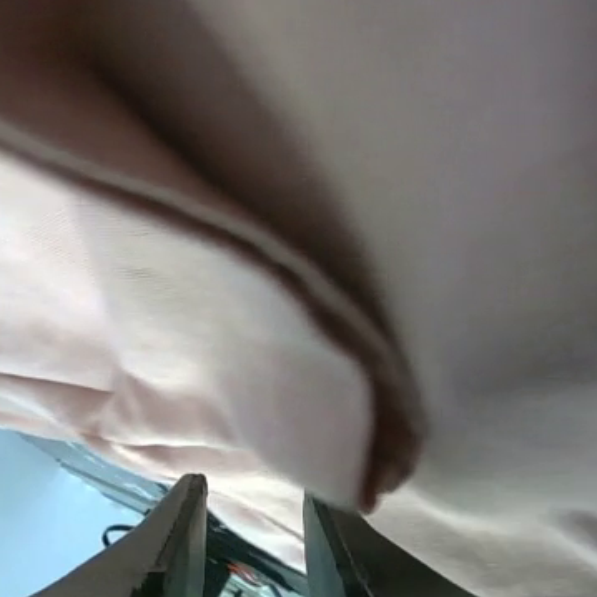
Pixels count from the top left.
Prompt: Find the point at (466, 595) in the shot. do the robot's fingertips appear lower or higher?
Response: higher

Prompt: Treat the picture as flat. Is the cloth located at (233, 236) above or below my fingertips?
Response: above

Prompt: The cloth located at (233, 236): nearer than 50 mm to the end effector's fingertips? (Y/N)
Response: N

